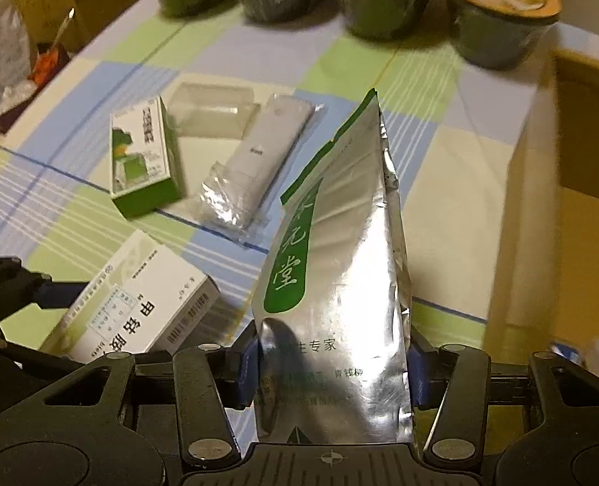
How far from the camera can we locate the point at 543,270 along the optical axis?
15.0 centimetres

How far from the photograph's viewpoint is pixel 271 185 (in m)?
0.339

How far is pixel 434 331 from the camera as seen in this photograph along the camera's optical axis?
0.263m

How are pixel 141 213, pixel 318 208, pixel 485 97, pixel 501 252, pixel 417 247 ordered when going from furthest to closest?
1. pixel 485 97
2. pixel 141 213
3. pixel 417 247
4. pixel 501 252
5. pixel 318 208

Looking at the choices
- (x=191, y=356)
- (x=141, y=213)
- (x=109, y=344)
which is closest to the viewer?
(x=191, y=356)

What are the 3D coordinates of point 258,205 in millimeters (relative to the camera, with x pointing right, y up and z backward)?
(-32, 29, -329)

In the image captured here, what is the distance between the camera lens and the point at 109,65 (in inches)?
18.54

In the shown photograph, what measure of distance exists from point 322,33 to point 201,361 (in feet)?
1.475

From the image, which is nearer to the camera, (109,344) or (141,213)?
(109,344)

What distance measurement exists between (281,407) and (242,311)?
174 millimetres

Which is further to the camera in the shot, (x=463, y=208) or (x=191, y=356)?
(x=463, y=208)

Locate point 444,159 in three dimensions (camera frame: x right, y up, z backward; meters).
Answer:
(0.122, 0.071, -0.334)

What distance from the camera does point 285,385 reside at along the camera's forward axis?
0.118m

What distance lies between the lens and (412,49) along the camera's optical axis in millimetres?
416

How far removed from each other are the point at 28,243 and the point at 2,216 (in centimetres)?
6.6

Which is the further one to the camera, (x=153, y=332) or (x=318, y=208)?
(x=153, y=332)

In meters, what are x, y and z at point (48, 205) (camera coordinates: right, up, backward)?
(-0.252, 0.035, -0.363)

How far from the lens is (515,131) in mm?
342

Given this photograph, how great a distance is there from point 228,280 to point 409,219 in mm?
142

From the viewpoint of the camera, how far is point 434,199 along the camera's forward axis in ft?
1.033

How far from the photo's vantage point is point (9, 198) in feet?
1.235

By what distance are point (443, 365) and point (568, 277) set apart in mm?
236

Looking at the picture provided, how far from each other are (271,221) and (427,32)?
0.305m
